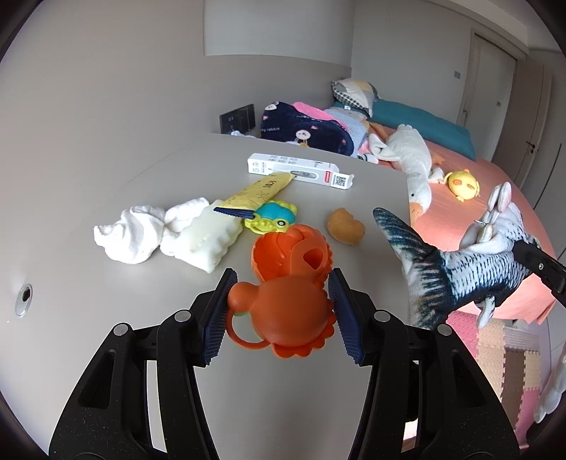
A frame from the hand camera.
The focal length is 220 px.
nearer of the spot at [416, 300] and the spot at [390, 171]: The spot at [416, 300].
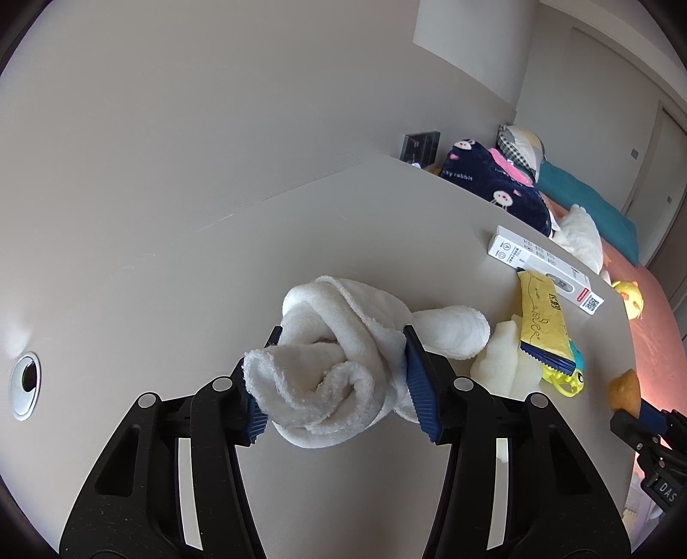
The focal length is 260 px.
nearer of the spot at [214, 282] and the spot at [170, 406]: The spot at [170, 406].
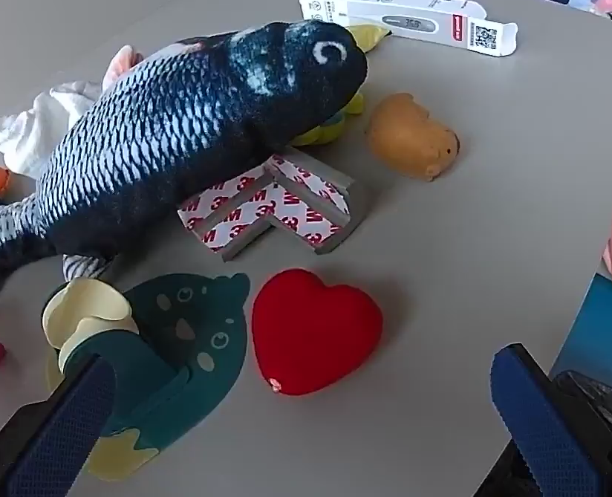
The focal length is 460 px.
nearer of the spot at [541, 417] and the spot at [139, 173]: The spot at [541, 417].
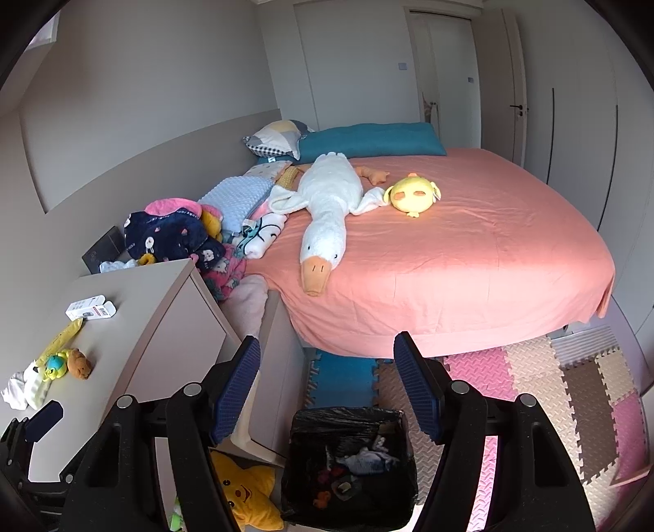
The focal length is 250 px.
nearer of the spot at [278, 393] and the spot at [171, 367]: The spot at [171, 367].
